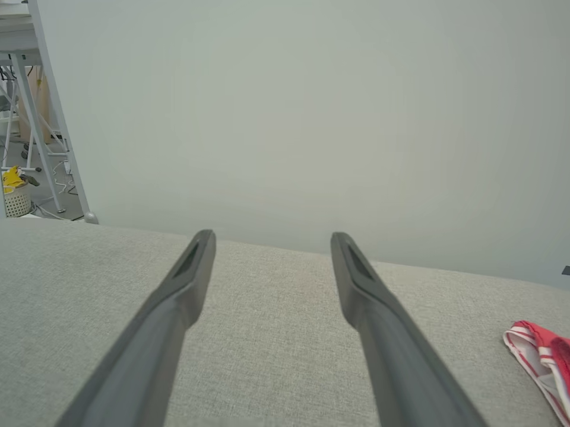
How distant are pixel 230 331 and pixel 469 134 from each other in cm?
50.9

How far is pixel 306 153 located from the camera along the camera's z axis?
59.6cm

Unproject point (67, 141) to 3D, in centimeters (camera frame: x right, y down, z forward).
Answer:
(-57.9, -19.3, 72.6)

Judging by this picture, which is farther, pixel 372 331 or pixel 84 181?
pixel 84 181

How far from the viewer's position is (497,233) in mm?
583

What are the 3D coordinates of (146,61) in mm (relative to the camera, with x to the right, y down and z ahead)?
(-293, -324, 592)

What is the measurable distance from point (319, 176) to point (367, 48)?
24.0cm

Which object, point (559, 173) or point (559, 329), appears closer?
point (559, 329)

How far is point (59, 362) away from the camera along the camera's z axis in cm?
24.5

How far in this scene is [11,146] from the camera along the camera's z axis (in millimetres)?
2394

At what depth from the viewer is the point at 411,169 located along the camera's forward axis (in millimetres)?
567

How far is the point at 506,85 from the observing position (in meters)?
0.484

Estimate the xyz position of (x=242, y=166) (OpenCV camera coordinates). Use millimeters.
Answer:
(-95, -104, 639)

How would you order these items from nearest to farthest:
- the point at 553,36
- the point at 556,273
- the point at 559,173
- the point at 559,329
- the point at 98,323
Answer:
1. the point at 98,323
2. the point at 559,329
3. the point at 553,36
4. the point at 559,173
5. the point at 556,273

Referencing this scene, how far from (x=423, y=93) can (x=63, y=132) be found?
0.842 meters

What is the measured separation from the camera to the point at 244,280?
1.215ft

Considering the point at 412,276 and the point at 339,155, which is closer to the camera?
the point at 412,276

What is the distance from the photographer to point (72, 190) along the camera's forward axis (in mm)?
1711

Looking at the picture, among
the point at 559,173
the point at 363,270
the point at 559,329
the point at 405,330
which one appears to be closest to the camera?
the point at 405,330

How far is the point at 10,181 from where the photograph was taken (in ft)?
4.378

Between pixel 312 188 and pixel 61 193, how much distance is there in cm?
173.4

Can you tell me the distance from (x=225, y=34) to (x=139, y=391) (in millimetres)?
615

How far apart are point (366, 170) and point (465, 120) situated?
18.1 centimetres
